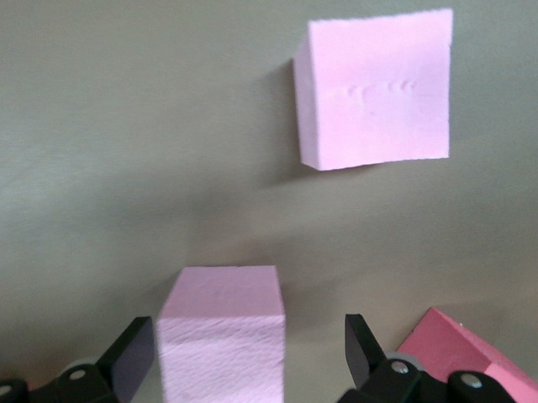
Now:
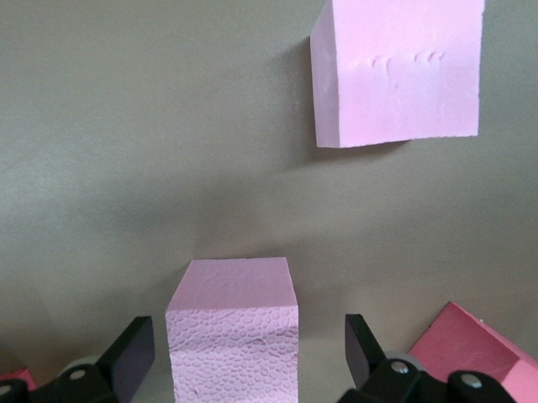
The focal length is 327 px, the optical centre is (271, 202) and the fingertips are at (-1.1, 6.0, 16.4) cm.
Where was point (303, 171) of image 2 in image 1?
[288, 186]
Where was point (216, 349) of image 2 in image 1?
[205, 355]
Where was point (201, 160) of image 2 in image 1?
[190, 177]
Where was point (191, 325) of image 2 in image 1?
[183, 332]
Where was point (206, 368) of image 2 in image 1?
[196, 373]
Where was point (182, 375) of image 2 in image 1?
[173, 379]
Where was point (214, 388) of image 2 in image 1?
[203, 392]
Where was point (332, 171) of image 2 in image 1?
[316, 186]
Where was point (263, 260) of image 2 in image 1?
[252, 268]
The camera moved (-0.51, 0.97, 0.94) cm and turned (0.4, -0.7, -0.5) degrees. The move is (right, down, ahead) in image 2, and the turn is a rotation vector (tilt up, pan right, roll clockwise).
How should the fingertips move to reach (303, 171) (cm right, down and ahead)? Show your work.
In image 1: (288, 186)
Lens distortion: small
With the camera's turn undone = (288, 186) rotated by (-0.4, 0.7, 0.5) degrees = (292, 188)
Shift in y = 188 - 171 = 17 px
Pixels from centre = 188 - 202 = -14 px
Depth = (focal length * move down - pixels from centre * move ahead) / shift = (327 * 0.97 - (-14) * 0.94) / 17 = (317.19 - (-13.16)) / 17 = 330.35 / 17 = 19.4 cm
Right of the camera = (x - centre x) * depth / focal length = (303 - 271) * 19.4 / 327 = 1.9 cm
Down from the camera = (y - centre y) * depth / focal length = (171 - 202) * 19.4 / 327 = -1.8 cm
Offset = (right, down, depth) - fingertips = (1.9, -1.8, 19.4) - (-1.1, 6.0, 16.4) = (3.0, -7.8, 3.0) cm
Would closing now pinch that exact spot? no
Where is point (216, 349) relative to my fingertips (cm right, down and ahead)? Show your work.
In image 1: (205, 355)
Lens distortion: small
With the camera's turn undone = (205, 355) rotated by (-0.4, 0.7, 0.5) degrees = (208, 357)
Shift in x = 208 - 216 = -8 px, too small to triangulate
Depth ~ 14.7 cm
Right of the camera = (x - centre x) * depth / focal length = (216 - 271) * 14.7 / 327 = -2.5 cm
Down from the camera = (y - centre y) * depth / focal length = (349 - 202) * 14.7 / 327 = 6.6 cm
Offset = (right, down, depth) - fingertips = (-2.5, 6.6, 14.7) - (-1.1, 6.0, 16.4) = (-1.4, 0.6, -1.7) cm
Would closing now pinch that exact spot? yes
